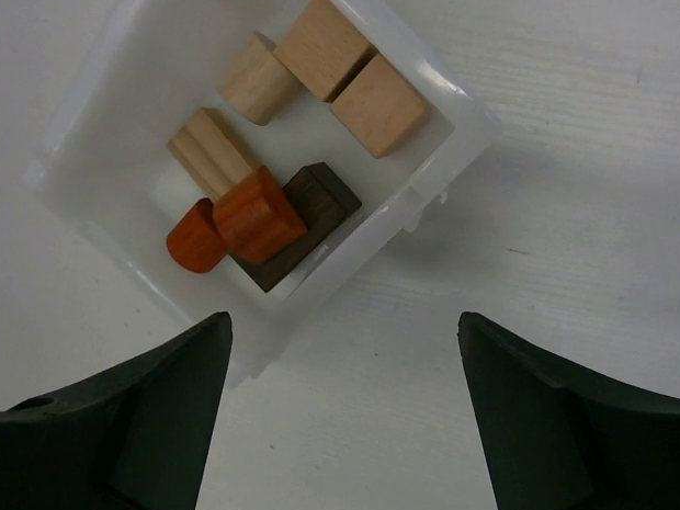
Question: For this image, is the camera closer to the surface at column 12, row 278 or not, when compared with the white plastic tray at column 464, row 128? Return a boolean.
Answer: false

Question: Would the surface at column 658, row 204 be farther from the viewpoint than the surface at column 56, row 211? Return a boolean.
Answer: false

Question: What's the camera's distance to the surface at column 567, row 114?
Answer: 0.176 metres

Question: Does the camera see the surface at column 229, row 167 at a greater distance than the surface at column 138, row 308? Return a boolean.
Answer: false

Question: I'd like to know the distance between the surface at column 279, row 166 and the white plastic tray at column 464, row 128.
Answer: 0.088 metres

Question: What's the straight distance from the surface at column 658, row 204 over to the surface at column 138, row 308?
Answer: 0.274 metres

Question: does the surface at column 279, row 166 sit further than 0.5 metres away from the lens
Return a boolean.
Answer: false

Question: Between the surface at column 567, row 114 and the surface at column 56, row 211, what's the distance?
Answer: 0.271 metres

